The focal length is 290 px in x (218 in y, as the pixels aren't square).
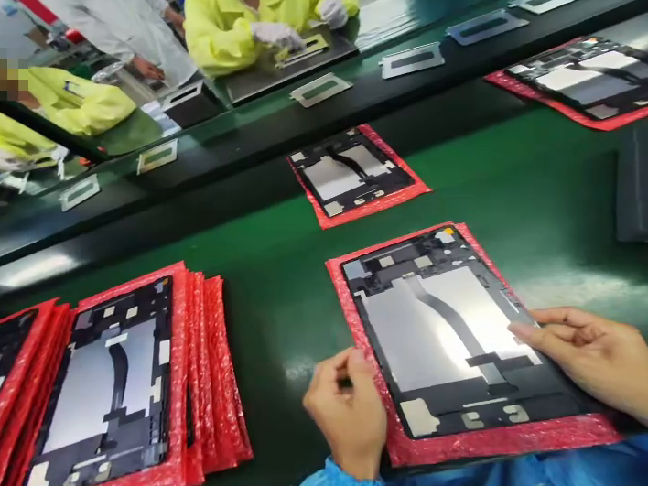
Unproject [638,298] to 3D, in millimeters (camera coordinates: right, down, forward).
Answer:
(324, 76, 294)

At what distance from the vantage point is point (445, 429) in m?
0.260

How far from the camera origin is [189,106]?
790mm

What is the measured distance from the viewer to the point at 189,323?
0.355 metres

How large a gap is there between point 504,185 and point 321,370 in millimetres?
397

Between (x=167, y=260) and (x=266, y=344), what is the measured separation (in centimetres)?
29.3

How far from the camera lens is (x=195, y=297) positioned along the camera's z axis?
0.392 m

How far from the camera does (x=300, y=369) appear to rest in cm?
37.9

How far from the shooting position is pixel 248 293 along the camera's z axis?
1.448 ft

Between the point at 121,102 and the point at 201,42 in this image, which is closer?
the point at 201,42

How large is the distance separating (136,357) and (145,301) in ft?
0.295

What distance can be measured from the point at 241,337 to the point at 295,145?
516 millimetres

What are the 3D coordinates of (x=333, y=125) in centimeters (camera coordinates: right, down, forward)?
(2.1, -34.4, 62.6)

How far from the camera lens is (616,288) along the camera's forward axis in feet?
1.002

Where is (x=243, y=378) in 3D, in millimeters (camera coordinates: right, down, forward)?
(-108, 240, 389)

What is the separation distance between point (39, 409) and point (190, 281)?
24.7 cm

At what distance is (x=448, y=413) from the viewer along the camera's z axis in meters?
0.262

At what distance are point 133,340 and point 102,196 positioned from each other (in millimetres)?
858

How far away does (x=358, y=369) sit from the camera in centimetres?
28.9
